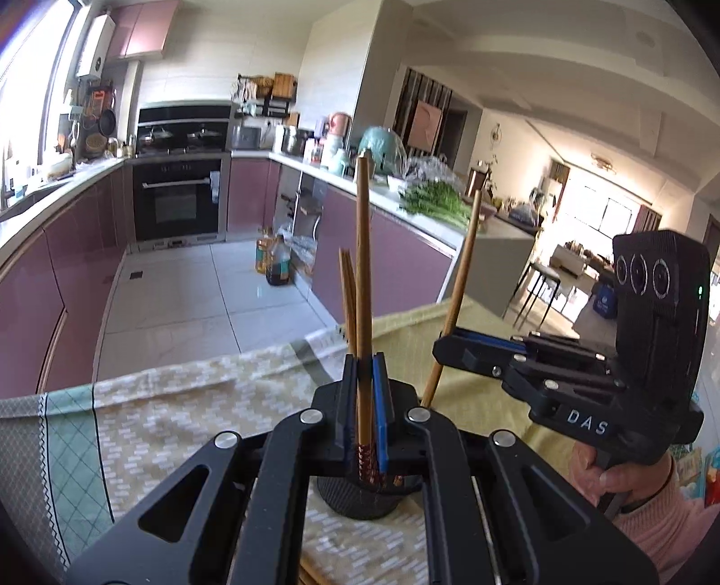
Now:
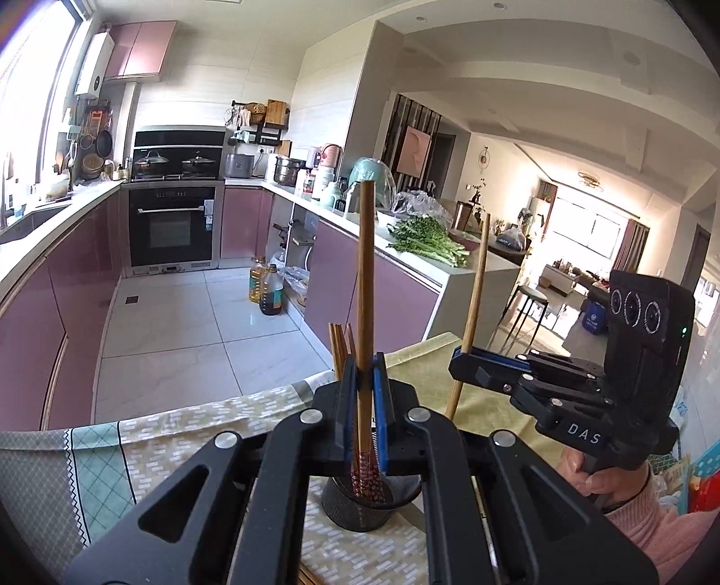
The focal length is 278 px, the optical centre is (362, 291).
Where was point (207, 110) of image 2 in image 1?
[213, 85]
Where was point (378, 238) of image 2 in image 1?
[389, 201]
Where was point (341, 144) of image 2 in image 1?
[349, 114]
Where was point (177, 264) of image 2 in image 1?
[183, 238]
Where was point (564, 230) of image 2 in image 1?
[576, 212]
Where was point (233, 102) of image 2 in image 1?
[239, 76]
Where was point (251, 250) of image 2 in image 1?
[258, 223]
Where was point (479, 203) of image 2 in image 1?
[491, 180]
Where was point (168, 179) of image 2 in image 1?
[173, 153]
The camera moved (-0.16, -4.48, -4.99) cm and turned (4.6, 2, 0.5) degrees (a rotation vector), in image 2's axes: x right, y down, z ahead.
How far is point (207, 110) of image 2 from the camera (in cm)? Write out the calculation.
Same point in image 1: (213, 85)
Lens distortion: too large to triangulate
Depth by eye ≈ 188.5 cm
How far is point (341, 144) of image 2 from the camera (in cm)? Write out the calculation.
Same point in image 1: (349, 114)
Lens distortion: too large to triangulate
Depth by eye ≈ 169.7 cm
